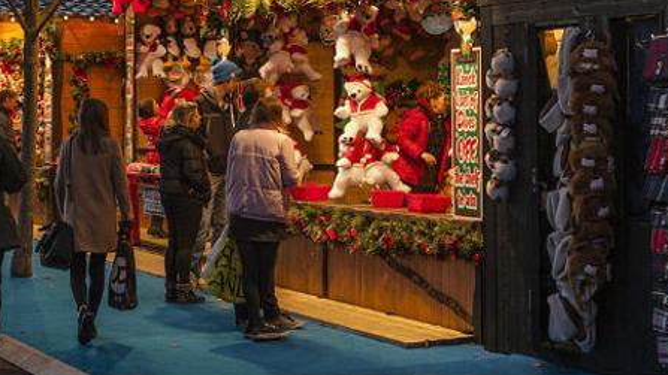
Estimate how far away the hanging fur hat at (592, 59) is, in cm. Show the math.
Endpoints: (570, 61), (615, 61)
Real size: about 27.6 cm
Size in the image = 615 - 570 = 45 px
Focal length: about 1450 px
Depth = focal length * real size / size in the image = 1450 * 27.6 / 45 = 889.3 cm
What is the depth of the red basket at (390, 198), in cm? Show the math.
Endpoints: (370, 198), (406, 199)
Real size: about 30.1 cm
Size in the image = sqrt((406 - 370)^2 + (199 - 198)^2) = 36 px
Depth = focal length * real size / size in the image = 1450 * 30.1 / 36 = 1212.4 cm
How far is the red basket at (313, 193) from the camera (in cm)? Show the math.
Endpoints: (290, 192), (329, 192)
Real size: about 36.2 cm
Size in the image = 329 - 290 = 39 px
Depth = focal length * real size / size in the image = 1450 * 36.2 / 39 = 1345.9 cm
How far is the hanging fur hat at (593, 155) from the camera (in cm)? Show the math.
Endpoints: (569, 157), (611, 157)
Real size: about 26.1 cm
Size in the image = 611 - 569 = 42 px
Depth = focal length * real size / size in the image = 1450 * 26.1 / 42 = 901.1 cm
